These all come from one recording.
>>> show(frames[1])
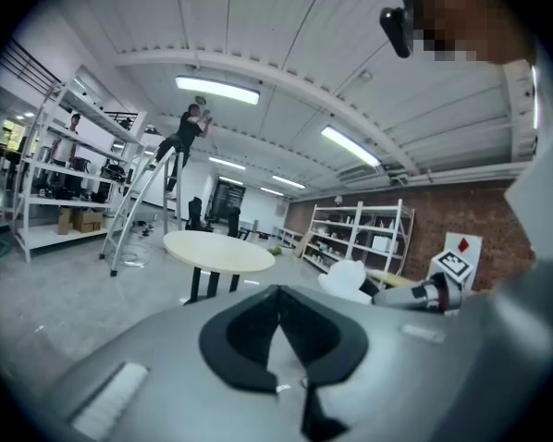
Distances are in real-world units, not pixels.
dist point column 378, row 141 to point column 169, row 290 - 322 cm
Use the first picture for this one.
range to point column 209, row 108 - 194 cm
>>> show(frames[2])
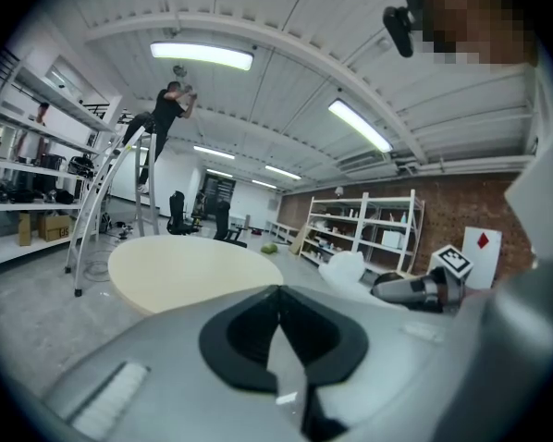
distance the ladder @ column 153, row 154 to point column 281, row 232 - 469 cm
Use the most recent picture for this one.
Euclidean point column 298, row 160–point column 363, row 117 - 245 cm
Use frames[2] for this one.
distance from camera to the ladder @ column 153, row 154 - 111 cm
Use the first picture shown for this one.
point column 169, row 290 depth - 118 cm
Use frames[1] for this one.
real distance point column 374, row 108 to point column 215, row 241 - 239 cm
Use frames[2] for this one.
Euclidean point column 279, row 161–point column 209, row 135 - 207 cm
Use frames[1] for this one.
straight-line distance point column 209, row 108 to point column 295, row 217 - 494 cm
